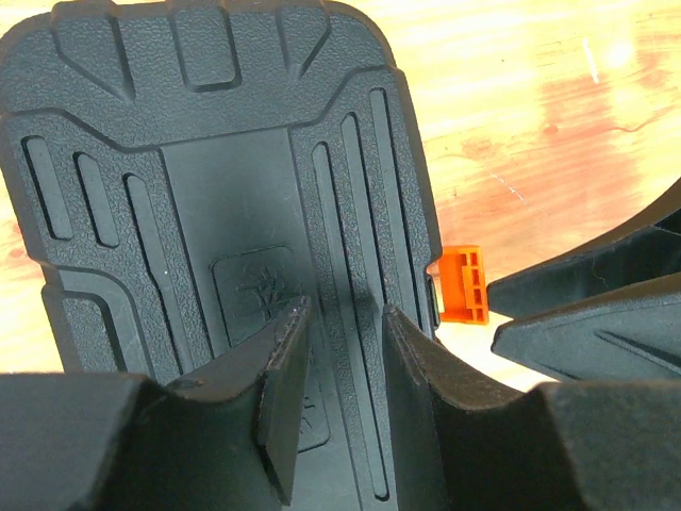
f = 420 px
Q: What is the distance between the camera and the spot at [433, 244]?
A: 158 mm
Q: Please report the distance between the lens and the spot at [603, 187].
A: 255 mm
Q: Which of the spot at [115, 362] and the spot at [407, 437] is at the front, depth-wise?
A: the spot at [407, 437]
Q: depth of the spot at [260, 317]
A: 144 mm
Q: Please determine how far apart the spot at [407, 437] and the spot at [433, 244] are.
A: 86 mm
Q: the depth at the spot at [159, 316]?
A: 136 mm
